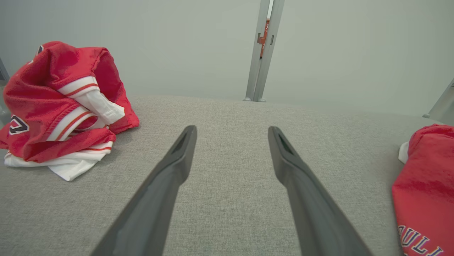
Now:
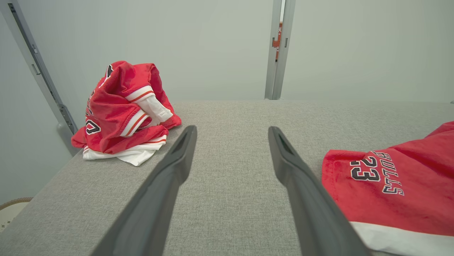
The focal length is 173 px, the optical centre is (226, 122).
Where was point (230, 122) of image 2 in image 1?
[199, 126]
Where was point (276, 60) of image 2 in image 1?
[260, 57]
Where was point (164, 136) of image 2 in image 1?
[110, 143]
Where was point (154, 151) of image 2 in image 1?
[96, 162]
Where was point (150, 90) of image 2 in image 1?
[93, 83]
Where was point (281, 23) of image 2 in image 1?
[268, 20]
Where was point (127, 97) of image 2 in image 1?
[61, 90]
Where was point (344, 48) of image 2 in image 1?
[330, 53]
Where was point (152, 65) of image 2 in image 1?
[104, 50]
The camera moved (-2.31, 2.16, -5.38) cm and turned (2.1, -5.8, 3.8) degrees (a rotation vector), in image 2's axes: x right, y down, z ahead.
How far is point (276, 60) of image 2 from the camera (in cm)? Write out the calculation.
Same point in image 1: (260, 57)
Lens distortion: small
Without the rotation = (260, 57) rotated by (-2.1, 5.8, -3.8) degrees = (274, 60)
Shift in x = 274 − 276 = -2 px, too small to triangulate
Depth ≈ 74.1 cm
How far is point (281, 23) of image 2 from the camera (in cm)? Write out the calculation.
Same point in image 1: (268, 20)
Lens distortion: small
Without the rotation = (268, 20) rotated by (-2.1, 5.8, -3.8) degrees = (279, 23)
Shift in x = 279 − 281 = -2 px, too small to triangulate
Depth ≈ 66.7 cm
